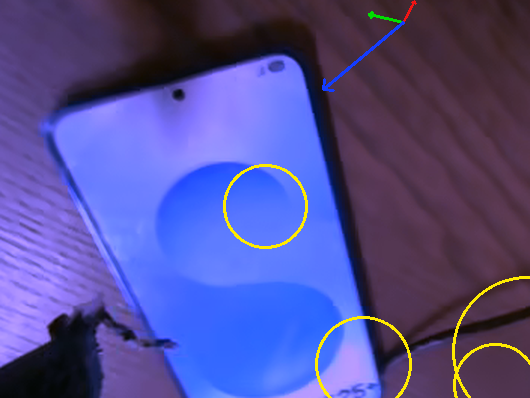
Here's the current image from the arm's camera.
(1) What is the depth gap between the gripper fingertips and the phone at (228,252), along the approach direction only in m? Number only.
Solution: 0.067
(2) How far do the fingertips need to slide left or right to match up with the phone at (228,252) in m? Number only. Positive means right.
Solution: -0.035
